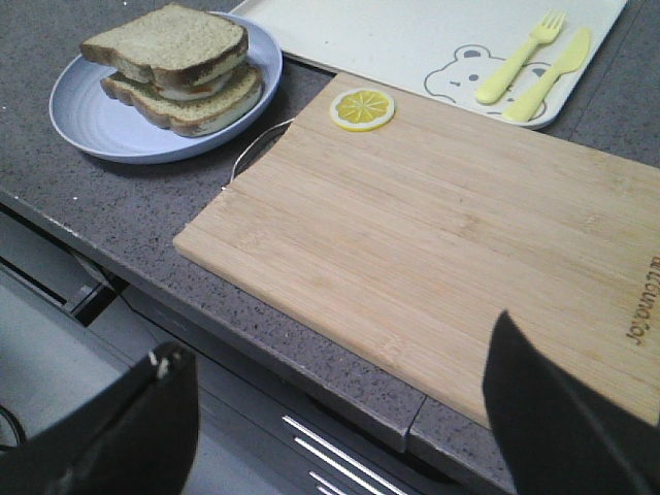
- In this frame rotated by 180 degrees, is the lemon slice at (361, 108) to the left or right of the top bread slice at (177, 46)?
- Left
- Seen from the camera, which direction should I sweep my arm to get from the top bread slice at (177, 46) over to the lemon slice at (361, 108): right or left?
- Right
